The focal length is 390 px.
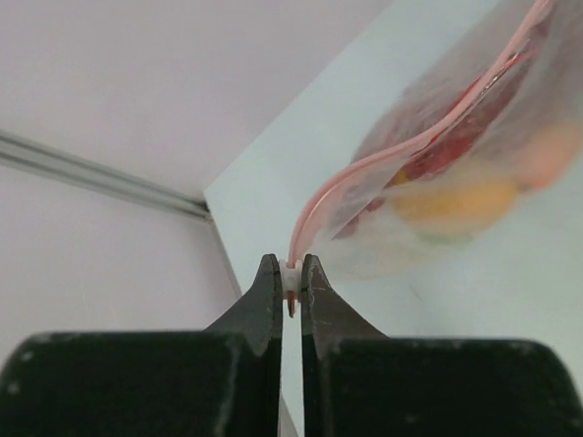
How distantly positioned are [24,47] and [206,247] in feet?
1.317

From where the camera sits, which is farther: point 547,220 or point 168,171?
point 168,171

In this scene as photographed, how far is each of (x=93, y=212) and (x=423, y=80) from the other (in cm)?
51.3

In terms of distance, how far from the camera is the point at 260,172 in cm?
67.5

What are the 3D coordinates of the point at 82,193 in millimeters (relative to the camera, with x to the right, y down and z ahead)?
(-313, -38, 581)

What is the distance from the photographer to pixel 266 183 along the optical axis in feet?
2.169

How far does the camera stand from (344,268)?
519 mm

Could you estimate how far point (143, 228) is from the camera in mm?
632

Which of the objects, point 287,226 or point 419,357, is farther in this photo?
point 287,226

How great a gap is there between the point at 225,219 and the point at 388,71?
0.367 metres

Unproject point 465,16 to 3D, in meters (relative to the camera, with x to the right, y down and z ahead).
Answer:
(0.238, -0.276, 0.519)

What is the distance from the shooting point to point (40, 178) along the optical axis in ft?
1.765

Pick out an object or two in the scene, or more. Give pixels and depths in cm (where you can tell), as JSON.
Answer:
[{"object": "white slider", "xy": [292, 277], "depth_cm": 12.4}, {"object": "pink zipper strip", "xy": [374, 157]}]

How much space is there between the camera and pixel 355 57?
24.17 inches

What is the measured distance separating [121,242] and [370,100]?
1.405 feet

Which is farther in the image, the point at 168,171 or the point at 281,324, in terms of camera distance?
the point at 168,171

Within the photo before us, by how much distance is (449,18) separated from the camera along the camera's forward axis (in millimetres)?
534

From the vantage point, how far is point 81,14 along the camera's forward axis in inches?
17.67
